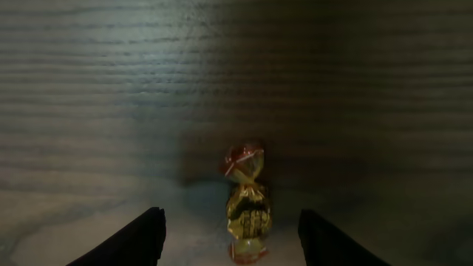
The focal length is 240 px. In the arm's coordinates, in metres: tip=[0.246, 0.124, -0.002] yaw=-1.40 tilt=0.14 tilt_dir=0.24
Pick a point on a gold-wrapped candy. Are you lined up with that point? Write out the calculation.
Gold-wrapped candy: pixel (248, 207)
Going straight down, the gripper lands at: (235, 209)
Offset right in the image ≈ 0.005 m
Offset up in the image ≈ 0.001 m
Image right, in the arm's axes = (cos(yaw), sin(yaw)) = (cos(-1.40), sin(-1.40)) = (0.170, -0.985)
Image up, in the arm's axes = (-sin(yaw), cos(yaw)) = (0.985, 0.170)
Move = offset right × image right + offset up × image up = 0.005 × (0.170, -0.985) + 0.001 × (0.985, 0.170) = (0.002, -0.005) m
Goal = tip + move = (0.246, 0.124) + (0.002, -0.005) = (0.248, 0.119) m
Length of the move = √(0.002² + (-0.005)²) = 0.005 m
Lined up (within 0.02 m)? 0.005 < 0.02, so yes
